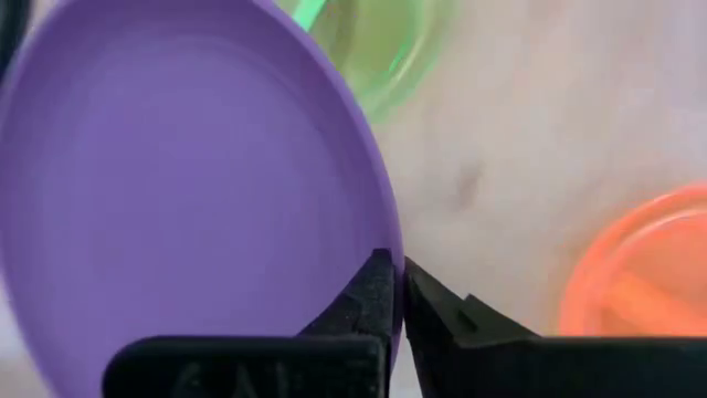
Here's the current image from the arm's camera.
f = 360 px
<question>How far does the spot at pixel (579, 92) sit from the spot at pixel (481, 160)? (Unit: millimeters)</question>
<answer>~65 mm</answer>
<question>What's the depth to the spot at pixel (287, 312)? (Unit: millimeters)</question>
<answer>~136 mm</answer>
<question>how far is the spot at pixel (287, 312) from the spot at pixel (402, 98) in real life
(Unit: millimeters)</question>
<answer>~128 mm</answer>
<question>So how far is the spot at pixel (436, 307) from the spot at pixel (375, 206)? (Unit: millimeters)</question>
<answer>~61 mm</answer>
